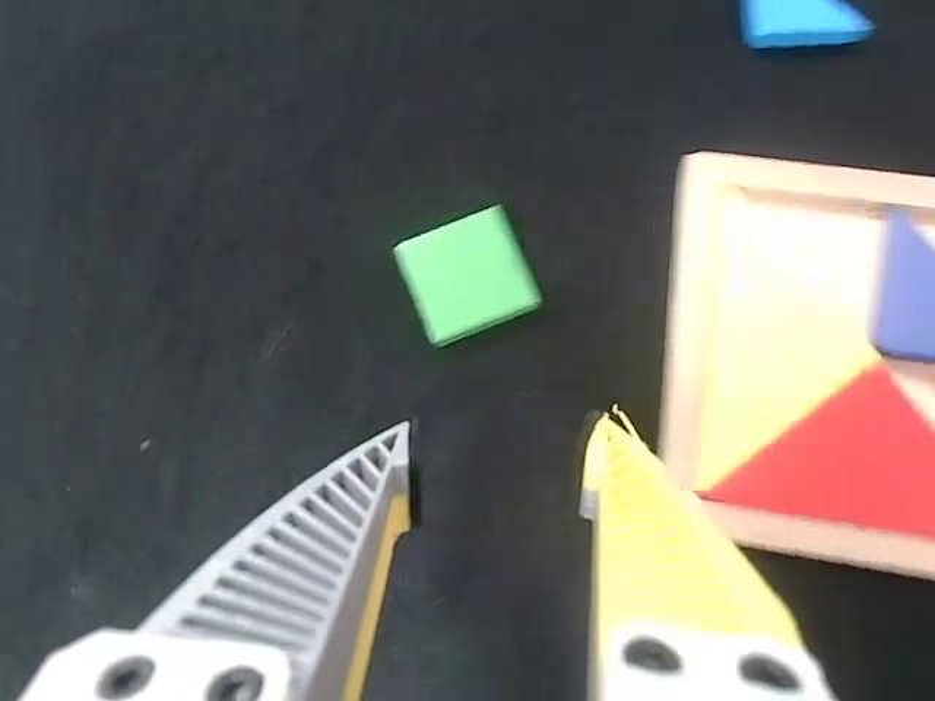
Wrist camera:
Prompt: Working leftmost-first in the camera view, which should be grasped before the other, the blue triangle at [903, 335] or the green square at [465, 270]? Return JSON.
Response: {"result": "the green square"}

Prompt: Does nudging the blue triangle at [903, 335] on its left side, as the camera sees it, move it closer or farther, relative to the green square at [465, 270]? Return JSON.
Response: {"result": "farther"}

